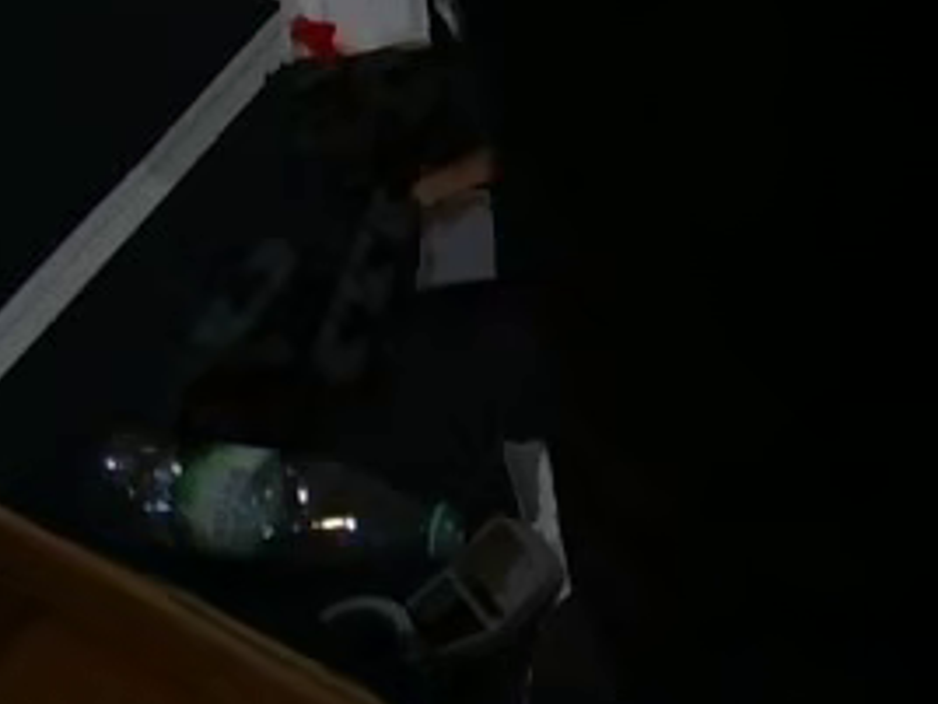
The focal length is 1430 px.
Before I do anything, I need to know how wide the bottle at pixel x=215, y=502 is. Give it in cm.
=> 5.0 cm.
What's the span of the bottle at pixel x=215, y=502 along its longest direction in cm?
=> 19.7 cm.
